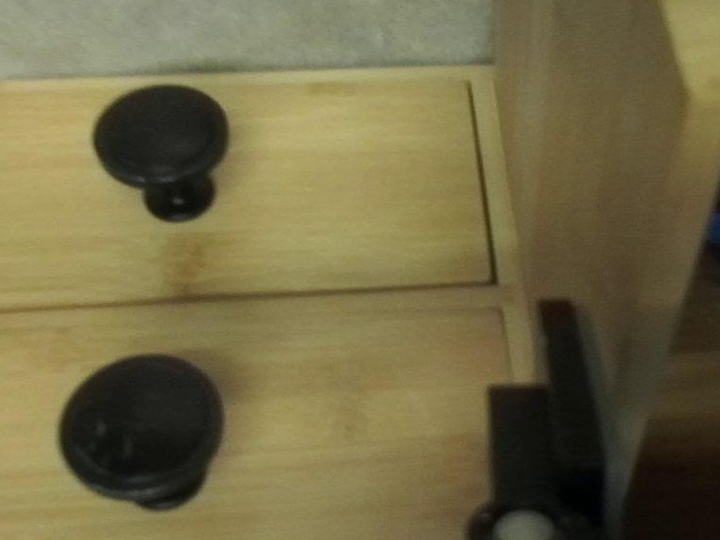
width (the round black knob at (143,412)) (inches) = 1.2
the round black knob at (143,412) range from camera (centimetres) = 20.3
